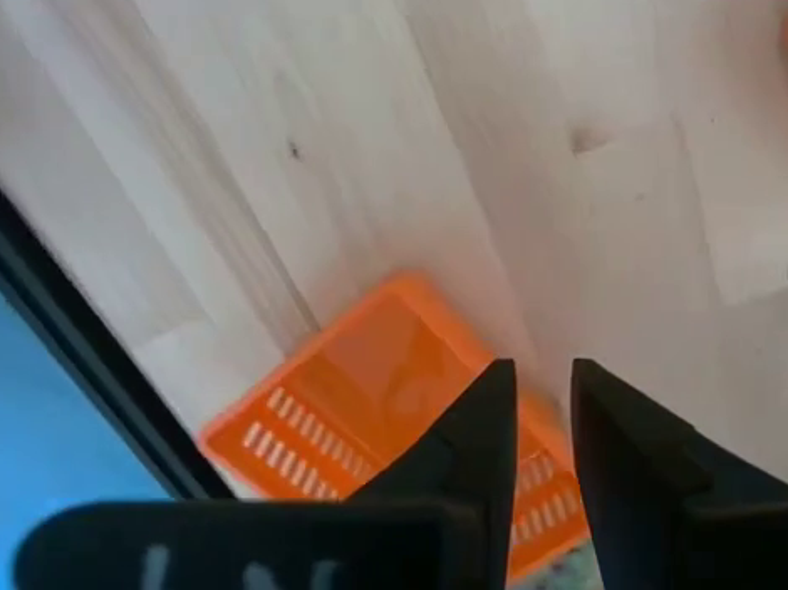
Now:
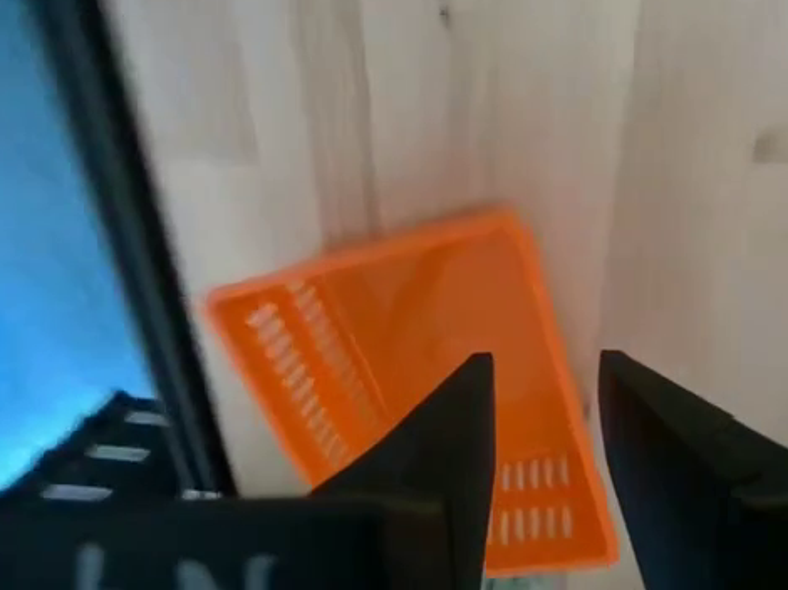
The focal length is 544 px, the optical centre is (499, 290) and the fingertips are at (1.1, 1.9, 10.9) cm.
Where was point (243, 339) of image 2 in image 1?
[243, 458]
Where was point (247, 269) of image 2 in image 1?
[233, 403]
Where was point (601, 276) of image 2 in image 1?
[512, 294]
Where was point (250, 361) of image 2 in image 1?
[256, 473]
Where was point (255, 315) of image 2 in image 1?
[249, 436]
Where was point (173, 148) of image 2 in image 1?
[138, 335]
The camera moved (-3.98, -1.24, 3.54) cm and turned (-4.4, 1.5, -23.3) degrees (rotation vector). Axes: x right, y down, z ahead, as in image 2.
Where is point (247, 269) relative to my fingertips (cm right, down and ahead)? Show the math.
Match in image 1: (233, 403)
Lens distortion: small
Without the rotation = (233, 403) rotated by (4.4, -1.5, 23.3) degrees = (202, 245)
Shift in x = 202 - 247 = -45 px
Pixels from centre = 202 - 499 = -297 px
Depth = (focal length * move right - pixels from centre * move ahead) / shift = (544 * (-3.98) - (-297) * 3.54) / (-45) = (-2165.12 - (-1051.38)) / (-45) = -1113.74 / (-45) = 24.7 cm
Right of the camera = (x - centre x) * depth / focal length = (247 - 499) * 24.7 / 544 = -11.4 cm
Down from the camera = (y - centre y) * depth / focal length = (269 - 290) * 24.7 / 544 = -1.0 cm
From the fingertips = (right, down, depth) - fingertips = (-11.4, -1.0, 24.7) - (1.1, 1.9, 10.9) = (-12.5, -2.9, 13.8) cm
Between the fingers? no
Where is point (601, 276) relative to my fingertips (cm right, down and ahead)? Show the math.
Match in image 1: (512, 294)
Lens distortion: small
Without the rotation = (512, 294) rotated by (4.4, -1.5, 23.3) degrees = (504, 255)
Shift in x = 504 - 601 = -97 px
Pixels from centre = 504 - 499 = 5 px
Depth = (focal length * move right - pixels from centre * move ahead) / shift = (544 * (-3.98) - 5 * 3.54) / (-97) = (-2165.12 - 17.7) / (-97) = -2182.82 / (-97) = 22.5 cm
Right of the camera = (x - centre x) * depth / focal length = (601 - 499) * 22.5 / 544 = 4.2 cm
Down from the camera = (y - centre y) * depth / focal length = (276 - 290) * 22.5 / 544 = -0.6 cm
From the fingertips = (right, down, depth) - fingertips = (4.2, -0.6, 22.5) - (1.1, 1.9, 10.9) = (3.1, -2.5, 11.6) cm
Between the fingers? no
